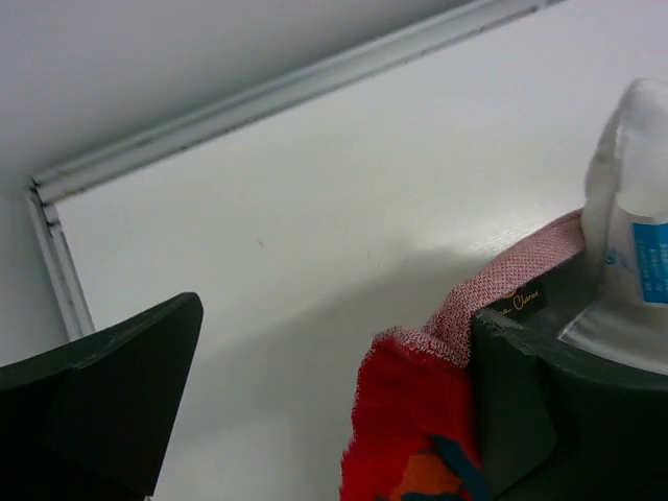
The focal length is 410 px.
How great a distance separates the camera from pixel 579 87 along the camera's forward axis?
50.6 centimetres

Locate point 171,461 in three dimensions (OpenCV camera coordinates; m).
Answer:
(-0.195, 0.243, 0.478)

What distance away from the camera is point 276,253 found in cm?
49.5

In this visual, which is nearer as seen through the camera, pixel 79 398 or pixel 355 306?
pixel 79 398

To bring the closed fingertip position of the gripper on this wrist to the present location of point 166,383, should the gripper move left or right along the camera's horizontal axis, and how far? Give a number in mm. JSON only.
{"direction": "left", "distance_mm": 45}

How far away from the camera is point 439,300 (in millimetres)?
484

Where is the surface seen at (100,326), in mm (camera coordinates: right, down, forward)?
(-289, 86, 494)

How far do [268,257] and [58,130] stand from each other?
29.1 cm

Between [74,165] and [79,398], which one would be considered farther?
[74,165]

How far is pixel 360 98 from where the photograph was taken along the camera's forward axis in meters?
0.513

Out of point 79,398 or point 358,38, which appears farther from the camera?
point 358,38

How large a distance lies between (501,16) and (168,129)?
45.6 centimetres

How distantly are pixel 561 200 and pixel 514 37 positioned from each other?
0.721ft

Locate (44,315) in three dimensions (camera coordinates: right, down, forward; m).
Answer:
(-0.398, 0.081, 0.549)

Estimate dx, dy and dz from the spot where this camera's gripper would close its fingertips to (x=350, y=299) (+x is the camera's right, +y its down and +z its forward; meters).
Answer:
(0.022, 0.035, 0.338)

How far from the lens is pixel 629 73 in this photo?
50.6 cm

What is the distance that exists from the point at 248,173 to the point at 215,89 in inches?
4.78

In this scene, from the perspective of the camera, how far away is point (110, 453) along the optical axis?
9.2 centimetres

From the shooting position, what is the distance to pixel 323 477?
0.469m

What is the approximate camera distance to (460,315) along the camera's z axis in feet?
0.424

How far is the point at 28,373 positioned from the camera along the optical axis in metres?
0.078

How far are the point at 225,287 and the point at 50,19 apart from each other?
305 millimetres

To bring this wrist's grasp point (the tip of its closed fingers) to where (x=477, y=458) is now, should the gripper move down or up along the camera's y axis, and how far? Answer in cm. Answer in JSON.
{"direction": "down", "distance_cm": 4.3}

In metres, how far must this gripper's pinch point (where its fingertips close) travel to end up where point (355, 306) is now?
0.341

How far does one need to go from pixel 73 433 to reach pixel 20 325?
554 mm
